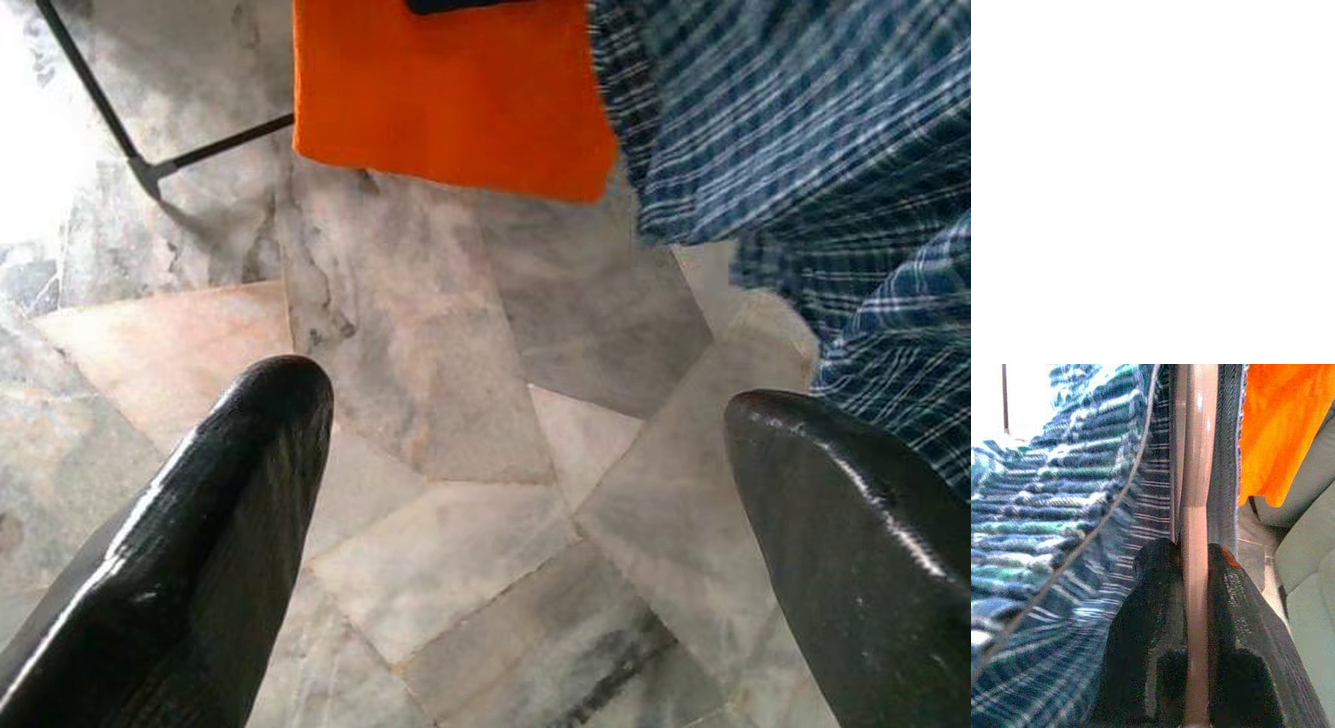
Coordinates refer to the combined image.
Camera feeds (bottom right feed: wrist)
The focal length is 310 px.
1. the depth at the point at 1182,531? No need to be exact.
Approximately 3 inches.
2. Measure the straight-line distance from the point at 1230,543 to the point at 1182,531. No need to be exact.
Approximately 2 inches.
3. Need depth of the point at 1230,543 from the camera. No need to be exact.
Approximately 5 inches.
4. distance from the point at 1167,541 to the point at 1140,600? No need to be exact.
Approximately 1 inch.
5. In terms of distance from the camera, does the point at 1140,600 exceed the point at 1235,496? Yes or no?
No.
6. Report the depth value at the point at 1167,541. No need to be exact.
Approximately 3 inches.
